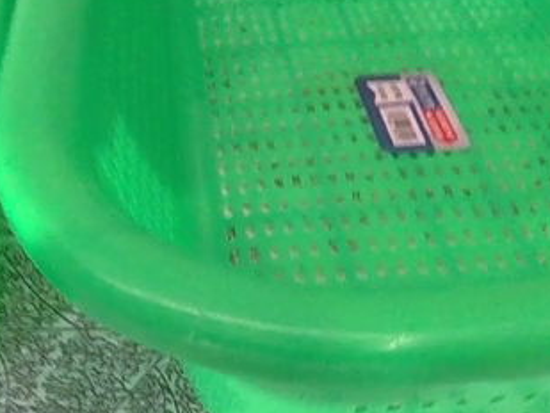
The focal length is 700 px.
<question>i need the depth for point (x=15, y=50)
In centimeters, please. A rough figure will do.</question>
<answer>The depth is 14 centimeters.</answer>
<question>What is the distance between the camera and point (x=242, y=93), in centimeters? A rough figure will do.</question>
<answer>About 30 centimeters.</answer>
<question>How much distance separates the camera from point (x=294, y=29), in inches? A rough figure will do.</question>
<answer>14 inches or so.</answer>
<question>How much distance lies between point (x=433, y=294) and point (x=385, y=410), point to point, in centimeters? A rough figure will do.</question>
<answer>Around 5 centimeters, point to point.</answer>
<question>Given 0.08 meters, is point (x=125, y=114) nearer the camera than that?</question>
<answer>no</answer>
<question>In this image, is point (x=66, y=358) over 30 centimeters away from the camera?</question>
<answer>no</answer>
